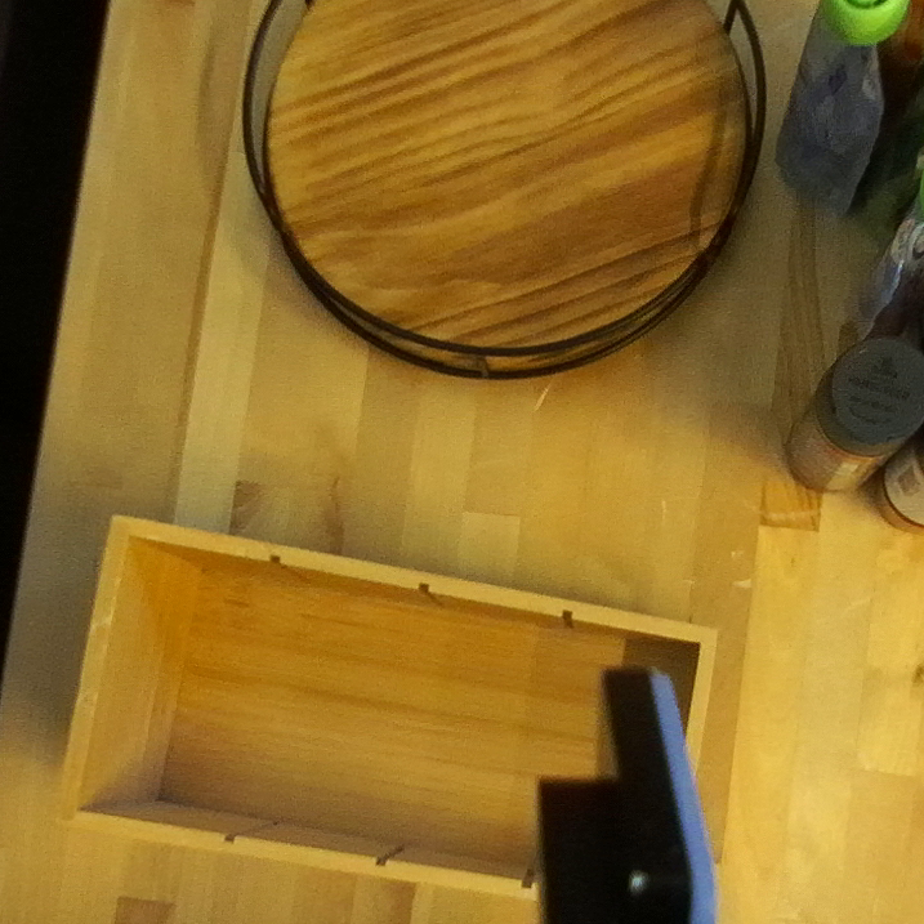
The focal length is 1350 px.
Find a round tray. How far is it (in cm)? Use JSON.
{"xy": [501, 94], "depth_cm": 64.2}
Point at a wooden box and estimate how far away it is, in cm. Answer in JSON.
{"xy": [338, 702], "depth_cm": 63.9}
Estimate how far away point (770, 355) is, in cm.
64.8
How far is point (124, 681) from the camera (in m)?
0.566
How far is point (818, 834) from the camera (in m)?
0.625
